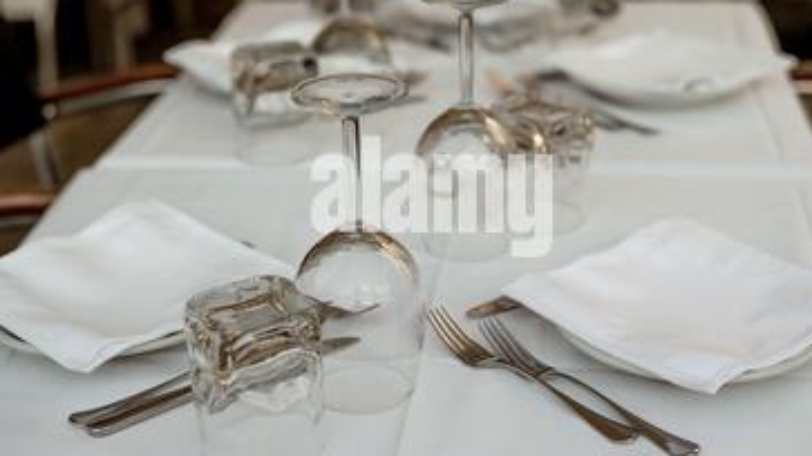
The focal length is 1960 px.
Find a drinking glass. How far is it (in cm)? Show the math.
Pixel: (365, 267)
Opposite edges: (343, 74), (379, 410)
Apparent size = √((379 - 343)² + (410 - 74)²) = 338 px
Physical size ≈ 21.9 cm
Distance from the camera = focal length · physical size / apparent size = 1960 · 21.9 / 338 = 127.0 cm
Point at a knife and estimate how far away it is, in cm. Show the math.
Pixel: (155, 401)
Opposite edges: (72, 425), (359, 338)
Apparent size = √((359 - 72)² + (425 - 338)²) = 300 px
Physical size ≈ 18.7 cm
Distance from the camera = focal length · physical size / apparent size = 1960 · 18.7 / 300 = 122.2 cm
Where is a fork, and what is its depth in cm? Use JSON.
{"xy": [551, 372], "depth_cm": 125.3}
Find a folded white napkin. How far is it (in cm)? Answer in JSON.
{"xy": [687, 305], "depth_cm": 132.3}
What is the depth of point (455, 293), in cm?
136.7
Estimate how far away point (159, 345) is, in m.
1.275
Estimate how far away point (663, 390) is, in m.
1.244
